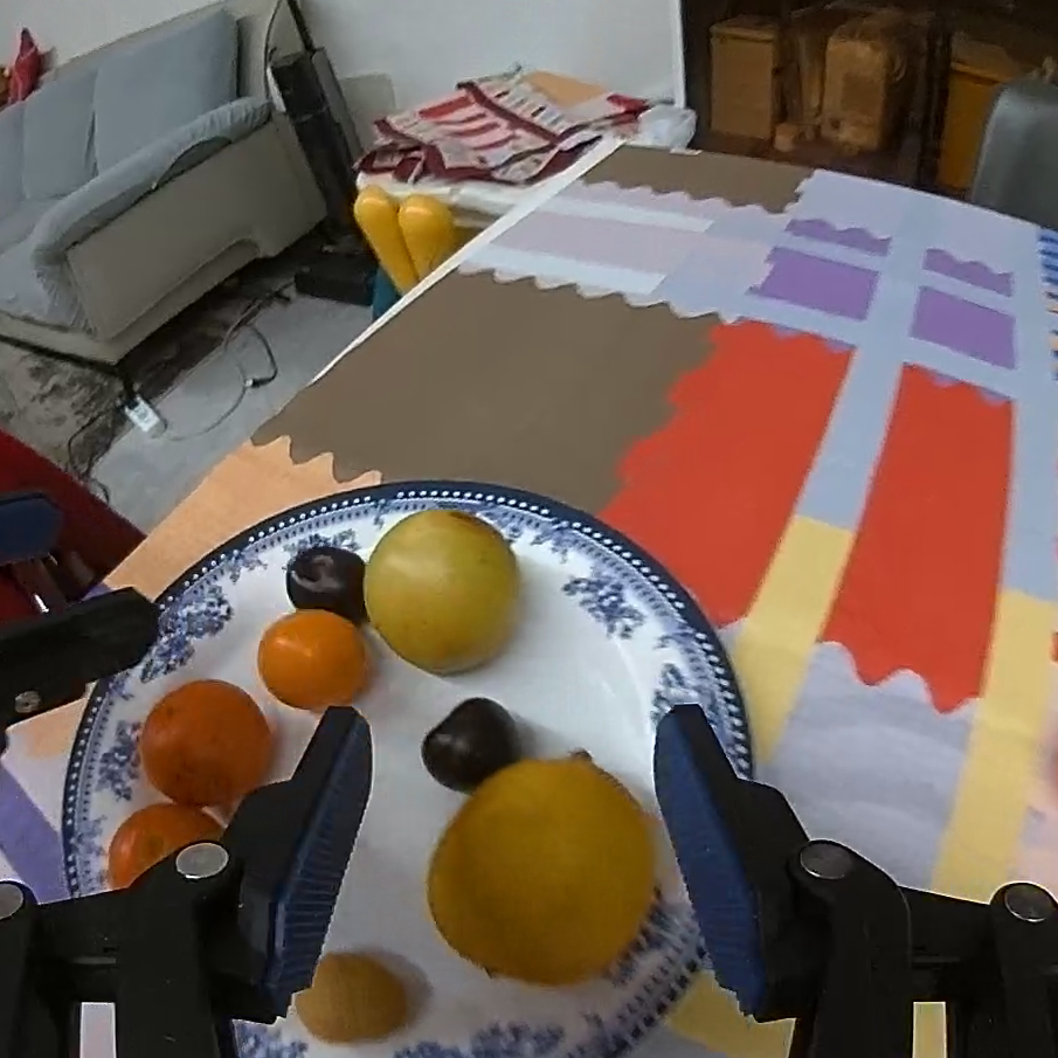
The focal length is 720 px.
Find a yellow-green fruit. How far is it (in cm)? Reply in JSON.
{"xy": [441, 590], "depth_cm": 20.6}
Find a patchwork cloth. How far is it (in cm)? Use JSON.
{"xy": [911, 449], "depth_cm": 27.6}
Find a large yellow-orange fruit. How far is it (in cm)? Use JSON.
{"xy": [545, 871], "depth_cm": 14.1}
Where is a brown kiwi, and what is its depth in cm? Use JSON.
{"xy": [352, 996], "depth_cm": 14.8}
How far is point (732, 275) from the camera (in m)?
0.383
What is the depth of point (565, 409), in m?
0.318
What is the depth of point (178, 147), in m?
1.475
